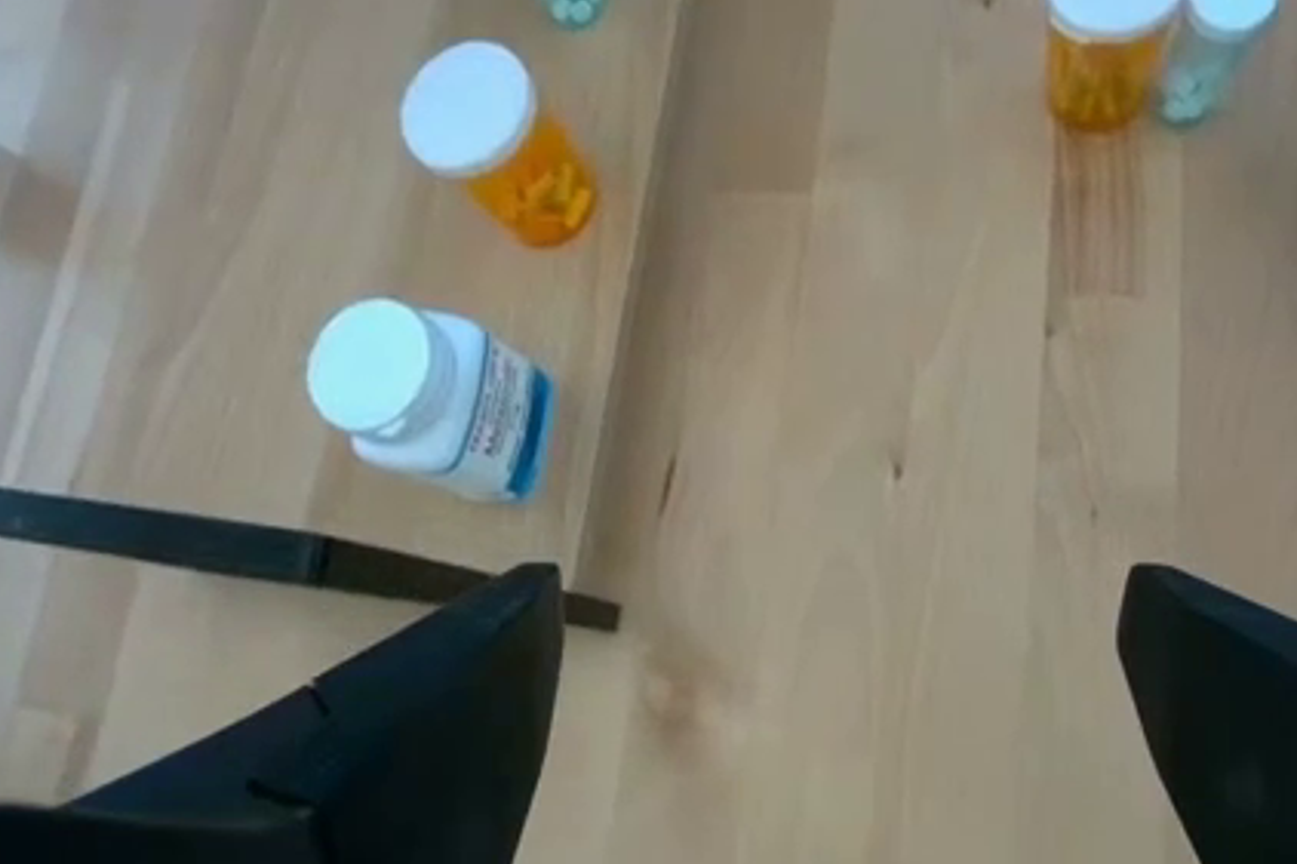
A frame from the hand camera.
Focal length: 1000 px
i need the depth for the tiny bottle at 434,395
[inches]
11 inches
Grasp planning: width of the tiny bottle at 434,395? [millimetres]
49 millimetres
